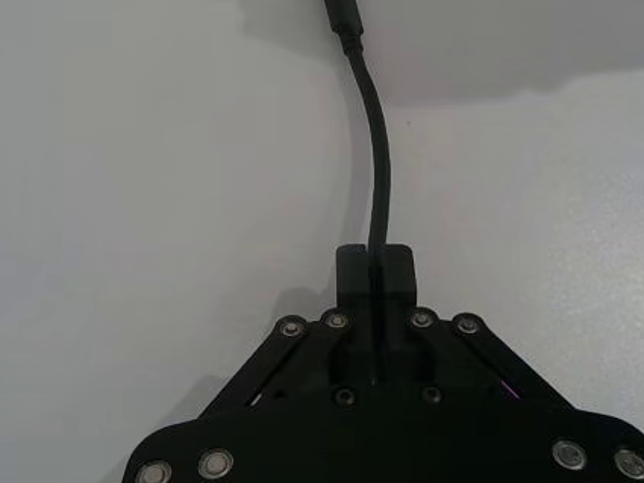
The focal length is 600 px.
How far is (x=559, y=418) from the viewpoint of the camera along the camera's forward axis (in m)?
0.109

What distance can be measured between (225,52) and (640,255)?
16.2cm

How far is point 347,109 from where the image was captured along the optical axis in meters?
0.212

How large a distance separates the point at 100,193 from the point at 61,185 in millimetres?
15

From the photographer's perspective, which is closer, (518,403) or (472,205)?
(518,403)

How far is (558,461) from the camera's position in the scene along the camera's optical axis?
0.101 meters

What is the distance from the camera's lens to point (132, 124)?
0.701 ft

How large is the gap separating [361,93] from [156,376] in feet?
0.380

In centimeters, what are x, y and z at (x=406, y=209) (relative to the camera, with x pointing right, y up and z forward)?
(2.9, 1.1, 19.9)

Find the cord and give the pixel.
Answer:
[378, 158]

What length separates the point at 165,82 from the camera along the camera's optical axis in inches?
8.60

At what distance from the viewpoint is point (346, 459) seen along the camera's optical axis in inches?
4.07

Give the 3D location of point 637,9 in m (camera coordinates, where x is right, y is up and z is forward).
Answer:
(0.121, 0.089, 0.219)

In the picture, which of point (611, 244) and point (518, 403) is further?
point (611, 244)

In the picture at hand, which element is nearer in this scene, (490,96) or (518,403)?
(518,403)

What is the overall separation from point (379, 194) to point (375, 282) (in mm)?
34

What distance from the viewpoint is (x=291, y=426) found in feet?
0.361

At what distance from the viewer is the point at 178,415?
186 mm
